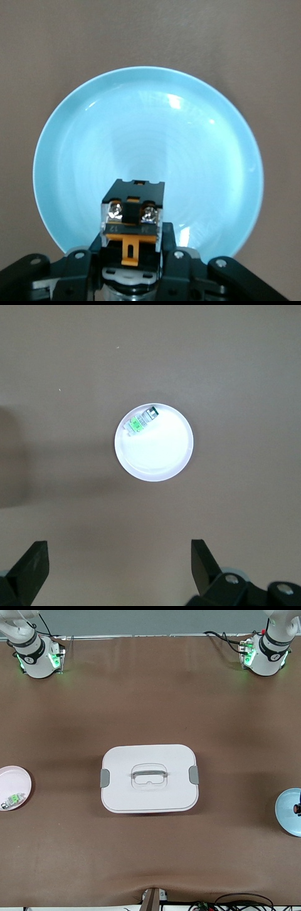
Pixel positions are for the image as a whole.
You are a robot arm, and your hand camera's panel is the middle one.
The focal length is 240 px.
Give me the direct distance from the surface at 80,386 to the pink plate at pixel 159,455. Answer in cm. 24.9 cm.
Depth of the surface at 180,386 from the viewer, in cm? 56.8 cm.
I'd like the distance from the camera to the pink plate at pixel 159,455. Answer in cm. 59.0 cm.
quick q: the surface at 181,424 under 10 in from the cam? Nope.
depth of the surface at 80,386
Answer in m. 0.559 m.
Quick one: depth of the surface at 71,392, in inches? 22.1 in.
